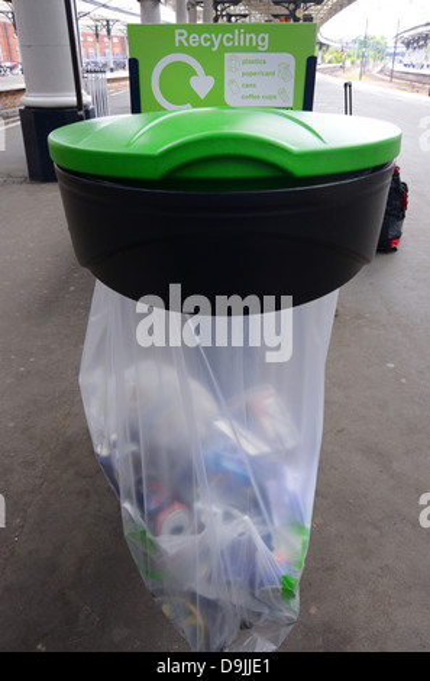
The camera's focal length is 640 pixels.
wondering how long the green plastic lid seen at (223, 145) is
19.8 in.
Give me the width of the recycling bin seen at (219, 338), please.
17.2 in.
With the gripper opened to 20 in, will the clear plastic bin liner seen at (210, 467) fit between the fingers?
Yes.
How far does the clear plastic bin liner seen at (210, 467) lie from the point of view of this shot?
48.2 in.
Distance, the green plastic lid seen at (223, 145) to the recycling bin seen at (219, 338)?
15.4 in.
